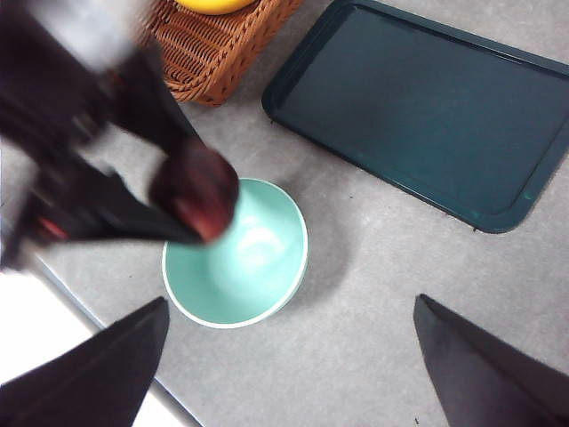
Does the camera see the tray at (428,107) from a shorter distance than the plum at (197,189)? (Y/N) N
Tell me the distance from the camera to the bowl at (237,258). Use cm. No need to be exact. 37 centimeters
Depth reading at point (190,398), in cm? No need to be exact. 34 centimeters
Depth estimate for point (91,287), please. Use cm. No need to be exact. 40 centimeters
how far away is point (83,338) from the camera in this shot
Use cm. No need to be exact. 38 centimeters
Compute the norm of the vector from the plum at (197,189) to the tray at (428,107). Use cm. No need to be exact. 24 centimeters
